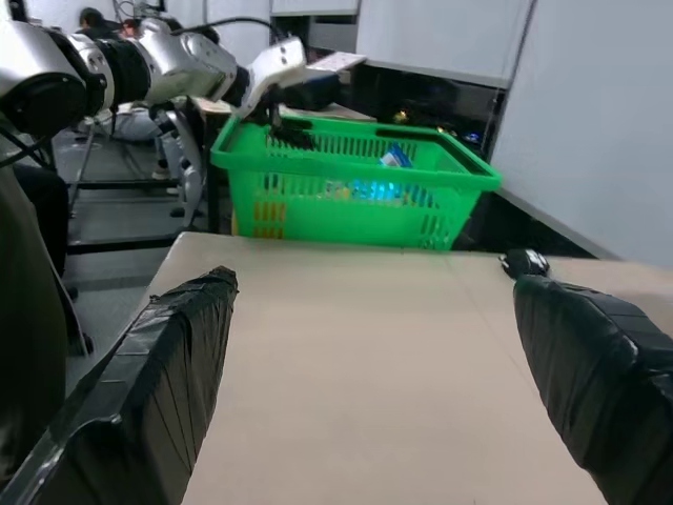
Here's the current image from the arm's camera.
- closest to lens, the spot at (107, 105) or the spot at (266, 221): The spot at (107, 105)
- relative depth the spot at (169, 96) wrt the spot at (168, 421): 36.0 cm
- the spot at (271, 201) observed depth: 57.1 cm
- the spot at (247, 182) depth from viewpoint: 53.6 cm
- the spot at (583, 296) camera depth: 7.8 cm
